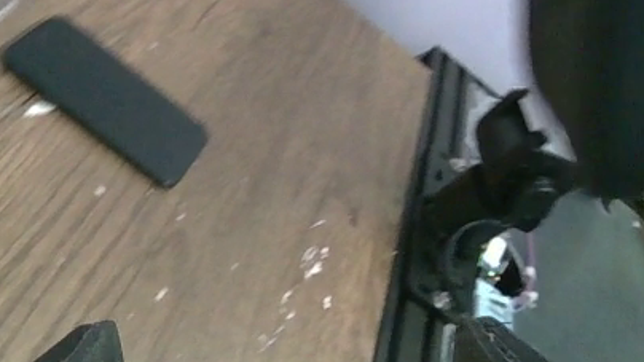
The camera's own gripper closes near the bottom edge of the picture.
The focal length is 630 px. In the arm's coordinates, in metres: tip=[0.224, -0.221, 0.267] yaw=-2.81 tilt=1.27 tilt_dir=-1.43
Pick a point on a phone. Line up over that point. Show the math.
Phone: pixel (77, 75)
Going straight down, the gripper lands: below the image
Error right in the image ≈ -0.023 m
Error up in the image ≈ 0.297 m
Image right, in the arm's axes = (cos(yaw), sin(yaw)) = (cos(-2.81), sin(-2.81)) = (-0.946, -0.326)
Image up, in the arm's axes = (-sin(yaw), cos(yaw)) = (0.326, -0.946)
Move = error right × image right + error up × image up = -0.023 × (-0.946, -0.326) + 0.297 × (0.326, -0.946) = (0.119, -0.273) m
Goal = tip + move = (0.224, -0.221) + (0.119, -0.273) = (0.343, -0.494) m
Length of the move = √(0.119² + (-0.273)²) = 0.298 m
Already lined up (within 0.02 m)? 0.298 ≥ 0.02, so no
